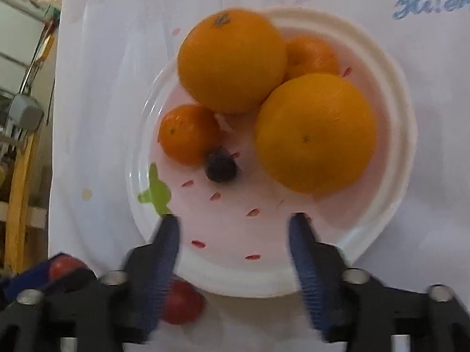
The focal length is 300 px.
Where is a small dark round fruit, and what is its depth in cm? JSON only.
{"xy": [221, 168], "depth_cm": 18.9}
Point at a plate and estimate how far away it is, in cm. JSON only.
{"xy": [235, 252], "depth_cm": 17.5}
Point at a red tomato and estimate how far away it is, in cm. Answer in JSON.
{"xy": [64, 263], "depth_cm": 16.1}
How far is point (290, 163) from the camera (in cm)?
14.0
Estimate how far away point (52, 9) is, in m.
2.15
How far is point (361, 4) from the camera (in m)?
0.18
